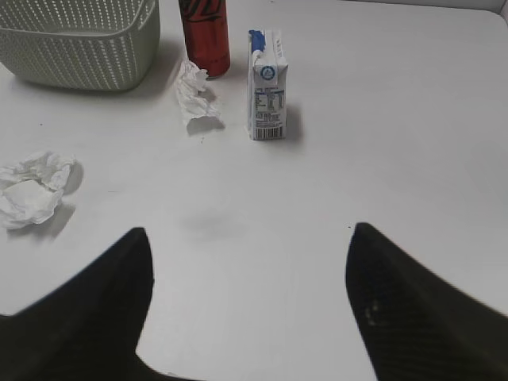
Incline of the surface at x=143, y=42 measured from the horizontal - 76°
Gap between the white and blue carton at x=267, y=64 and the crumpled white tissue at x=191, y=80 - 3.6 centimeters
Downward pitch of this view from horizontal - 55°
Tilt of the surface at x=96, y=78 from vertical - 12°
